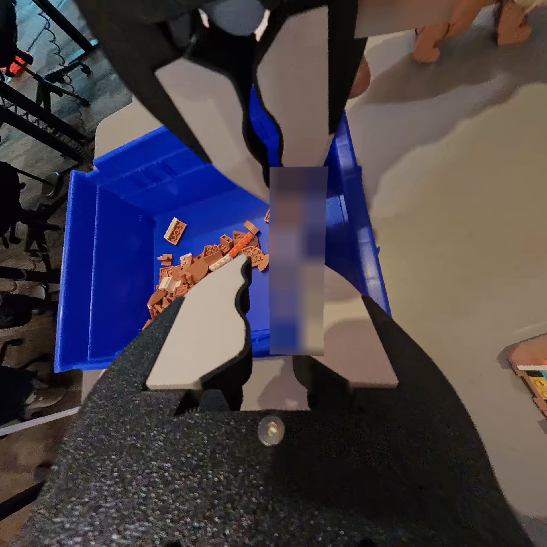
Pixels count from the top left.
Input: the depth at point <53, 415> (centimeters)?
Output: Approx. 24.3 cm
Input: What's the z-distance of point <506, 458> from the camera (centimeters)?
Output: Approx. 17.3 cm
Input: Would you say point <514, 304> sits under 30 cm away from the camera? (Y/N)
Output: Y
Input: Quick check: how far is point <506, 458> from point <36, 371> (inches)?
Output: Approx. 87.0 in
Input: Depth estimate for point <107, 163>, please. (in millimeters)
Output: Approx. 244 mm
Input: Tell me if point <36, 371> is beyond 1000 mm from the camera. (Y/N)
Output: Y
